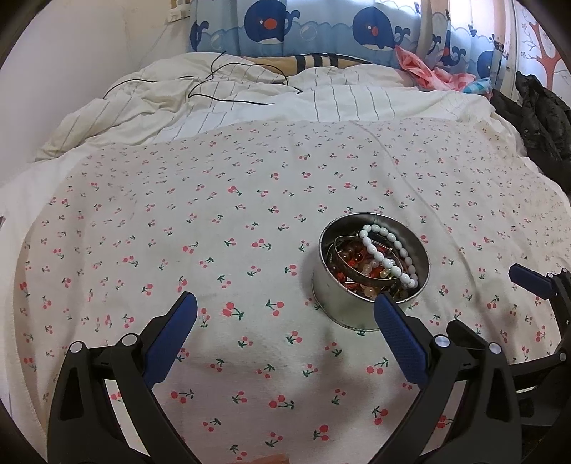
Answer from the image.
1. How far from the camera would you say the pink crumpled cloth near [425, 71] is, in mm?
Depth: 563 millimeters.
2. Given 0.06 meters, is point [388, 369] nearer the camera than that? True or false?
false
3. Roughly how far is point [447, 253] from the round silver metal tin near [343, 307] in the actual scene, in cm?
Estimated: 14.8 centimeters.
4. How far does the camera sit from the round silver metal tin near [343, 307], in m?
About 0.153 meters.
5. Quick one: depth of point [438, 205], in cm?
The depth is 24.7 centimeters.
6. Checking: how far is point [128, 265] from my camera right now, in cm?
Maybe 20.8 centimeters.
